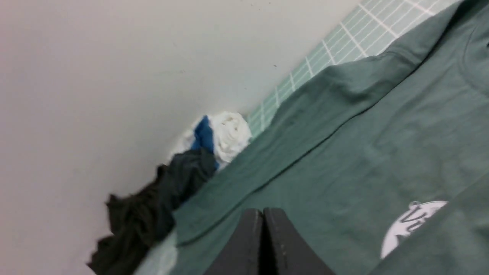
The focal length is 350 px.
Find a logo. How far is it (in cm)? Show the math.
Location: (411, 220)
Endpoints: (401, 215), (414, 230)
Size in the image = sqrt((414 - 401)**2 + (230 - 215)**2) = 20 px
Real size ~ 1.7 cm
Distance = focal length * real size / size in the image = 350 * 1.7 / 20 = 29.8 cm
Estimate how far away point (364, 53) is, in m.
0.539
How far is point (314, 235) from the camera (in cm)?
38.4
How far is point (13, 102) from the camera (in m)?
0.801
